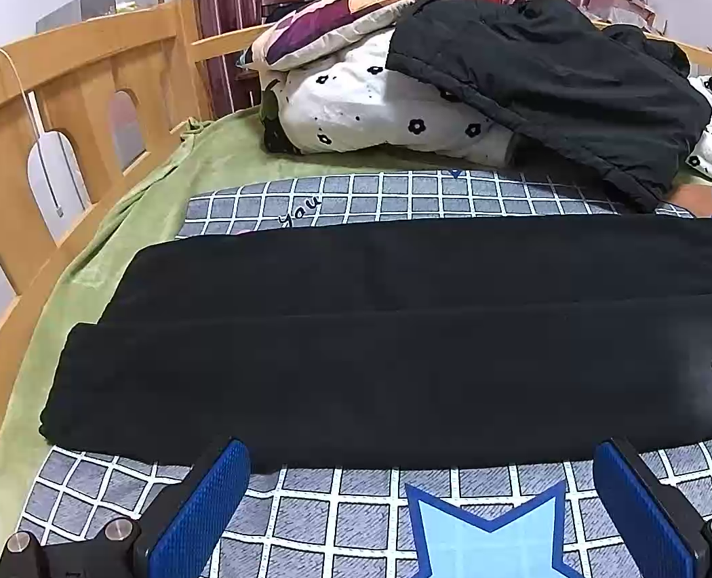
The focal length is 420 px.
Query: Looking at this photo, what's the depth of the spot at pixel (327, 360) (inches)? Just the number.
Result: 14.0
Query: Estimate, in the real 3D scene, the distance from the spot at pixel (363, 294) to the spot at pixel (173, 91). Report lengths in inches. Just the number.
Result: 35.7
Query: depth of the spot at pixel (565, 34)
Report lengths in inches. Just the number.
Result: 20.3
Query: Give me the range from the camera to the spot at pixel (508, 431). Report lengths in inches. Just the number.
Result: 11.0
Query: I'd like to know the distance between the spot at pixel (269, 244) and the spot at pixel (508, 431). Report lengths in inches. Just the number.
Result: 13.9
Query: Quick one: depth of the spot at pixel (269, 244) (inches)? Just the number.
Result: 19.9
